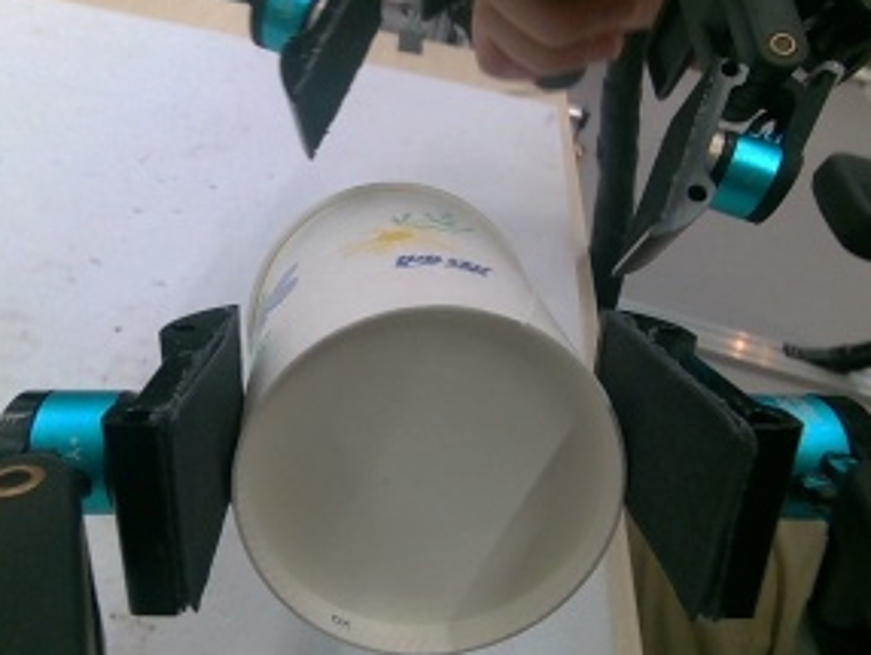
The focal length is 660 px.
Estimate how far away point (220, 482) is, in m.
0.088
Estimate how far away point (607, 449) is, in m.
0.084
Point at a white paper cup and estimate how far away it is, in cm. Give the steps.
Pixel: (427, 467)
Edges: (245, 420), (613, 420)
Span in pixels = 613 - 245 = 368 px
Real span ~ 4.7 cm
Depth = focal length * real span / span in pixels = 660 * 4.7 / 368 = 8.4 cm
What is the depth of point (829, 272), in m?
1.371
